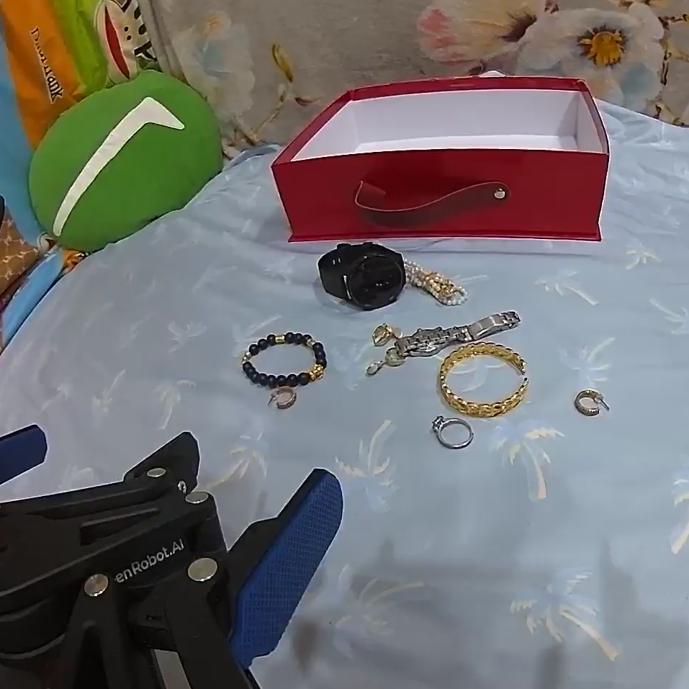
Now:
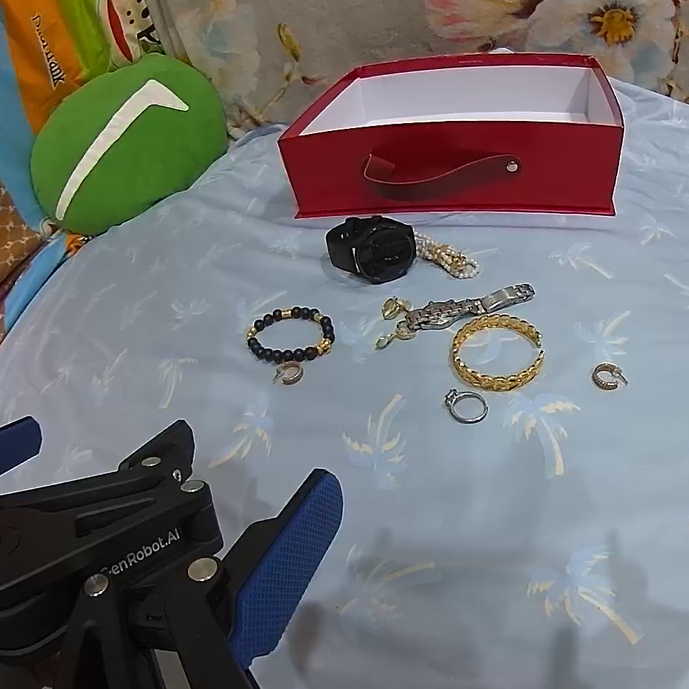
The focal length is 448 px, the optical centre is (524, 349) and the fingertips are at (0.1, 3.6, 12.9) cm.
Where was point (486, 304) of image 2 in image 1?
[473, 331]
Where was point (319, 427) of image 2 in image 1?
[312, 451]
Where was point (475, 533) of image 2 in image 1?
[463, 554]
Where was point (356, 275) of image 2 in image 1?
[347, 301]
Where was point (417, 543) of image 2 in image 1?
[407, 563]
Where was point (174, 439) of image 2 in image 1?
[180, 450]
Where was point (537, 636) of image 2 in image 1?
[524, 652]
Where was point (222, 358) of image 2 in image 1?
[217, 381]
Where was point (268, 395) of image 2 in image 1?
[263, 419]
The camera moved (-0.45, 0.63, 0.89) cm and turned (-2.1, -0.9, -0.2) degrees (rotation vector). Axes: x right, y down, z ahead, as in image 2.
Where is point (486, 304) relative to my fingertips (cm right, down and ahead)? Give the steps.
In image 1: (473, 331)
Lens distortion: small
Without the rotation = (473, 331) rotated by (2.1, 0.9, 0.2) degrees = (480, 314)
Shift in y = 314 - 304 = 10 px
Pixels from centre = 314 - 349 = -35 px
Depth = (focal length · move down - pixels from centre · move ahead) / shift = (448 · 0.63 - (-35) · 0.89) / 10 = (282.24 - (-31.15)) / 10 = 313.39 / 10 = 31.3 cm
Right of the camera = (x - centre x) · depth / focal length = (486 - 524) · 31.3 / 448 = -2.7 cm
Down from the camera = (y - centre y) · depth / focal length = (304 - 349) · 31.3 / 448 = -3.1 cm
Offset = (right, down, depth) - fingertips = (-2.7, -3.1, 31.3) - (0.1, 3.6, 12.9) = (-2.8, -6.7, 18.4) cm
If I closed now, would that point be between the fingertips? no
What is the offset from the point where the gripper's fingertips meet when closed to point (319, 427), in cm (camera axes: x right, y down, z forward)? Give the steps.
In image 1: (312, 451)
Lens distortion: too large to triangulate
Depth ≈ 23.1 cm
Right of the camera ≈ -11.6 cm
Down from the camera ≈ 4.4 cm
Offset = (right, down, depth) - fingertips = (-11.6, 4.4, 23.1) - (0.1, 3.6, 12.9) = (-11.7, 0.8, 10.2) cm
If I closed now, would that point be between the fingertips? no
